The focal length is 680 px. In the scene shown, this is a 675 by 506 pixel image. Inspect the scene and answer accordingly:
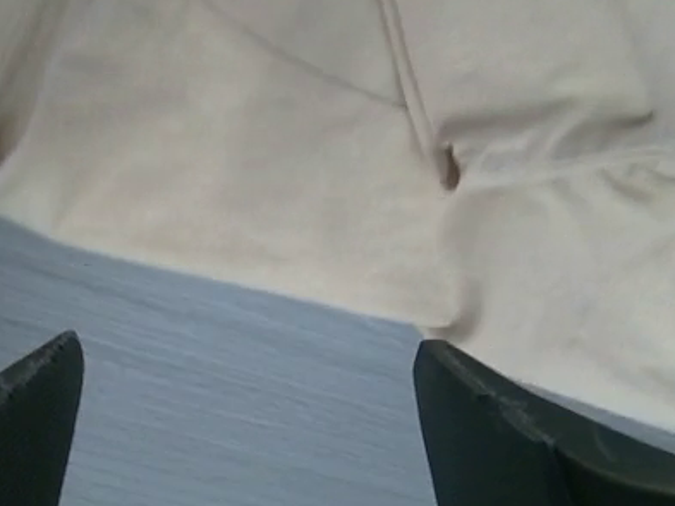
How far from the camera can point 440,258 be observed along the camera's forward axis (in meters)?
0.28

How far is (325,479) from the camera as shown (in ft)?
1.03

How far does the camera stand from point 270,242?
10.21 inches

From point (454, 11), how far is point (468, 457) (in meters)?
0.17

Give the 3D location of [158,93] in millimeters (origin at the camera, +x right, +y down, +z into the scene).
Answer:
(-62, -55, 230)

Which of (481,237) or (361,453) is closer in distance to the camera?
(481,237)

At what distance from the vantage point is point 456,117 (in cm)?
25.3

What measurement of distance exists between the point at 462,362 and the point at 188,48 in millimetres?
150

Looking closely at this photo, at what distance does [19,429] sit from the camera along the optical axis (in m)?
0.10

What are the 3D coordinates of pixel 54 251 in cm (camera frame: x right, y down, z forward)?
(-10.7, -0.1, 24.5)

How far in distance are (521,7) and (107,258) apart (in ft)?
0.57

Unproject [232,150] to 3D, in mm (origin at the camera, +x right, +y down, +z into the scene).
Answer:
(-38, -37, 242)

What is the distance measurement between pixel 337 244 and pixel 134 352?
0.09m

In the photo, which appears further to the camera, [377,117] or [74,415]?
[377,117]

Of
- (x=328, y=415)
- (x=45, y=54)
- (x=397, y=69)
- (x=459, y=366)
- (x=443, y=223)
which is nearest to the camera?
(x=459, y=366)

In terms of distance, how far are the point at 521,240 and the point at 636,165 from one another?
51 millimetres

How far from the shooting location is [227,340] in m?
0.27

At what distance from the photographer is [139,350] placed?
10.57 inches

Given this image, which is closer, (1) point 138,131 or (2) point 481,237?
(1) point 138,131

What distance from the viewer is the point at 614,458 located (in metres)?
0.08

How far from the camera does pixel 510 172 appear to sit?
26.4 centimetres

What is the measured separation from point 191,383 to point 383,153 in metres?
0.12

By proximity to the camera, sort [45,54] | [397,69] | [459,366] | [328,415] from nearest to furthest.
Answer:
[459,366]
[45,54]
[397,69]
[328,415]
